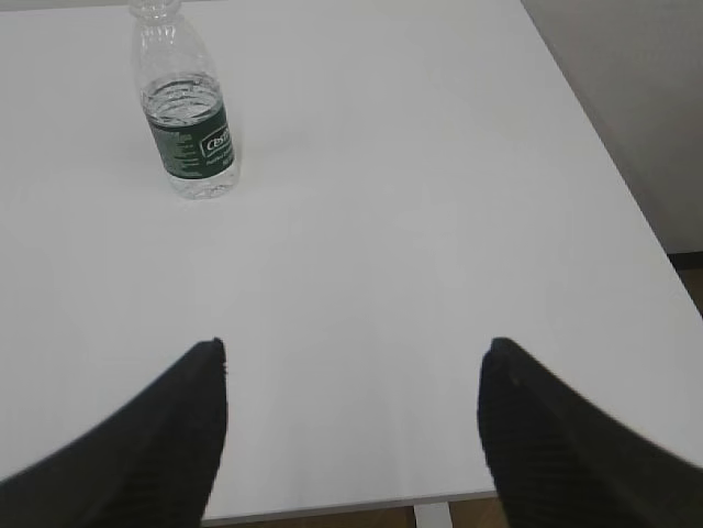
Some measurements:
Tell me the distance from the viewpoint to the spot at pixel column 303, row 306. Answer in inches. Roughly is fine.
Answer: The depth is 16 inches.
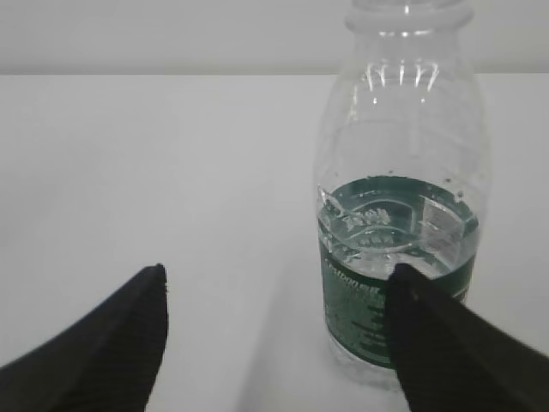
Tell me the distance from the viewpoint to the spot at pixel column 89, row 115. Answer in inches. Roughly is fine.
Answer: The depth is 18 inches.
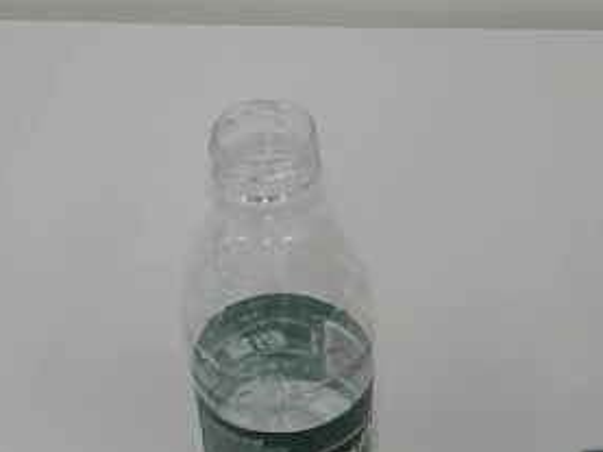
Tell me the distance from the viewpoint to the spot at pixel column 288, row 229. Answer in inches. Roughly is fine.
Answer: The depth is 12 inches.
